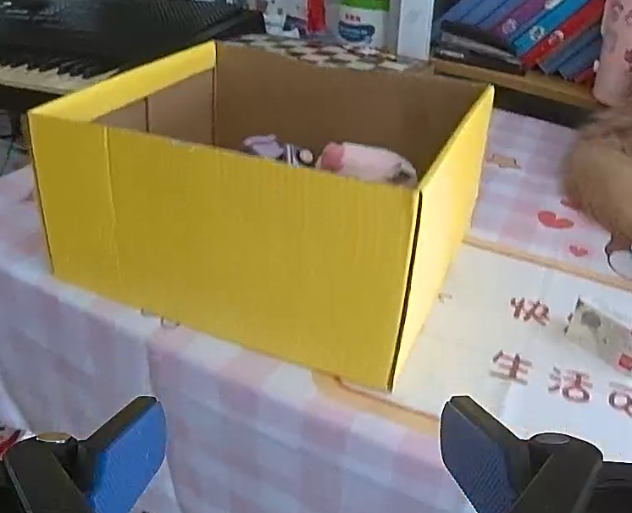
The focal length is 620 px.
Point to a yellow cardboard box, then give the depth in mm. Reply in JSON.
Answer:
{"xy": [239, 244], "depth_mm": 318}

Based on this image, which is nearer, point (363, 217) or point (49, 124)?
point (363, 217)

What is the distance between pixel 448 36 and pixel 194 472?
0.671m

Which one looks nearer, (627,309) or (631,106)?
(627,309)

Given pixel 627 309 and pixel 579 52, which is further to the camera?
pixel 579 52

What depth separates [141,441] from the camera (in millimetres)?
112

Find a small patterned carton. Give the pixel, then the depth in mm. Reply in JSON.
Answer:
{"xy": [612, 334], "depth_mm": 351}

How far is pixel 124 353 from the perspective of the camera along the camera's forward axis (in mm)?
371

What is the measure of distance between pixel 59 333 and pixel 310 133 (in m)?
0.248

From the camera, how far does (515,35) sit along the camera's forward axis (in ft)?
2.641

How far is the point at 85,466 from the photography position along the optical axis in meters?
0.092

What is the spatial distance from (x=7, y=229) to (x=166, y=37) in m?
0.486

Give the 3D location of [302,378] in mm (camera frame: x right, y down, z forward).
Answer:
(-7, 65, 335)

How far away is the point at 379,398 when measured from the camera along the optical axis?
0.326 metres

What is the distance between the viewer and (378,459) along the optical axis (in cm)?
30.5

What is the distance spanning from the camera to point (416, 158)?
47.4 cm

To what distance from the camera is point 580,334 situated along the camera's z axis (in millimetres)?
369

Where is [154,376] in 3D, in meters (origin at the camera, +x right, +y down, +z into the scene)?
(-0.096, 0.072, 0.366)

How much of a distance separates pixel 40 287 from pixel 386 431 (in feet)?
0.804
